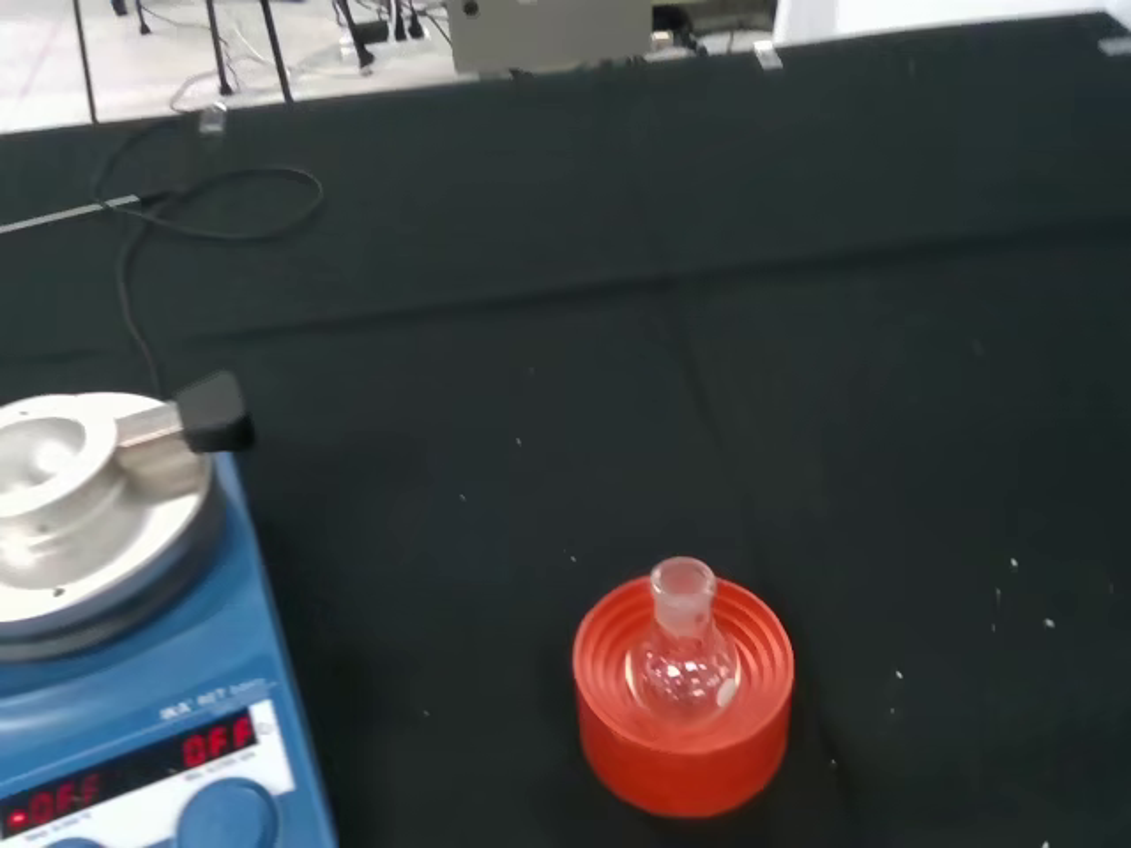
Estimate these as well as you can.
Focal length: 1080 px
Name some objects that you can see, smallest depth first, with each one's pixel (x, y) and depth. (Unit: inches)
red flask stand: [660, 767]; 17.3 in
glass round-bottom flask: [684, 670]; 17.8 in

